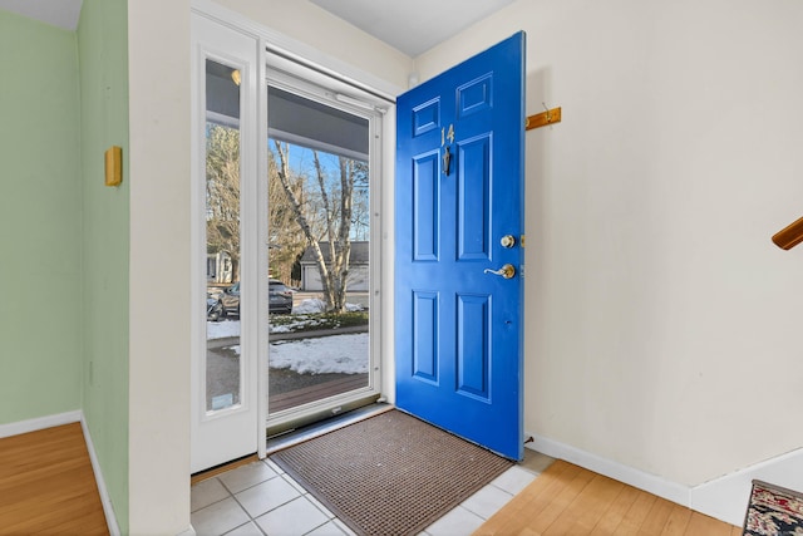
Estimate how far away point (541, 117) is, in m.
1.94
